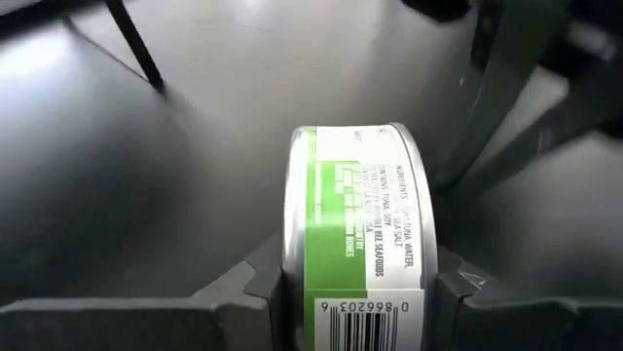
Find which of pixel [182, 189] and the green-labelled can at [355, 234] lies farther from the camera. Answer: pixel [182, 189]
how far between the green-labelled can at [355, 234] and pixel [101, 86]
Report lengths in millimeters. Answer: about 277 millimeters
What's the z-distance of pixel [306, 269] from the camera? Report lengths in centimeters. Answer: about 6.6 centimeters
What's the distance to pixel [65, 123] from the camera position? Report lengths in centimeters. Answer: about 22.8 centimeters
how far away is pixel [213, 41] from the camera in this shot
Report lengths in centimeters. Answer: about 29.1 centimeters
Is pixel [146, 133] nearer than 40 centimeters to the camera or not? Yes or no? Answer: yes
